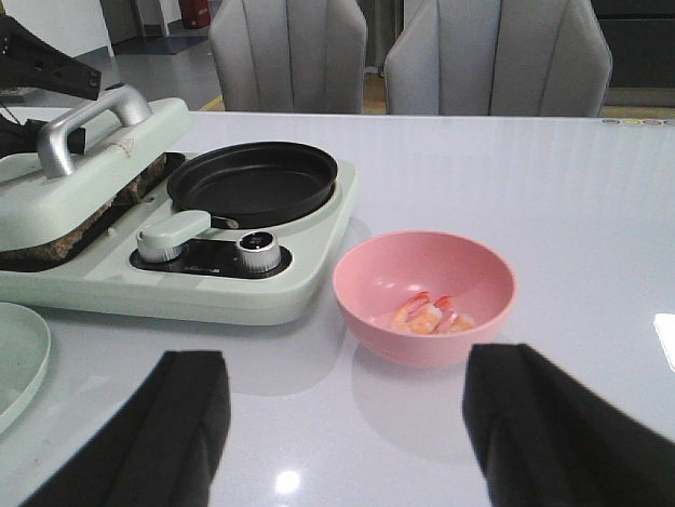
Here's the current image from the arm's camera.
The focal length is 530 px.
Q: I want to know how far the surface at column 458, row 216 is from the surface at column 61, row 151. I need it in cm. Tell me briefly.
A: Straight line: 39.0 cm.
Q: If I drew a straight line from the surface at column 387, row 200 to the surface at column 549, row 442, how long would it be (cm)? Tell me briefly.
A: Roughly 55.8 cm in a straight line.
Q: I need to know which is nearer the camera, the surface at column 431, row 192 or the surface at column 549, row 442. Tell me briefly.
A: The surface at column 549, row 442 is in front.
